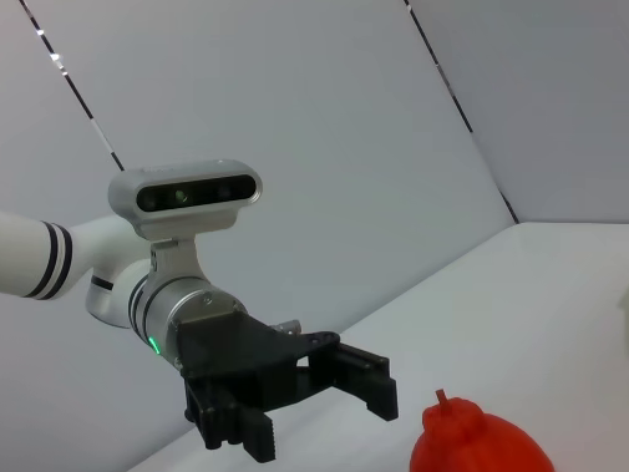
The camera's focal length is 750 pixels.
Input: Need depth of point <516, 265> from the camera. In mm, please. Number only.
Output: 839
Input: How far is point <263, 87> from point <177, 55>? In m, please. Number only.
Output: 0.11
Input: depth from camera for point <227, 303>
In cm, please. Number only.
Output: 50
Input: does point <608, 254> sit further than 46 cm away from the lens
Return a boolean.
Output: True
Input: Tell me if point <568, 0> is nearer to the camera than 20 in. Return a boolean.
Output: False
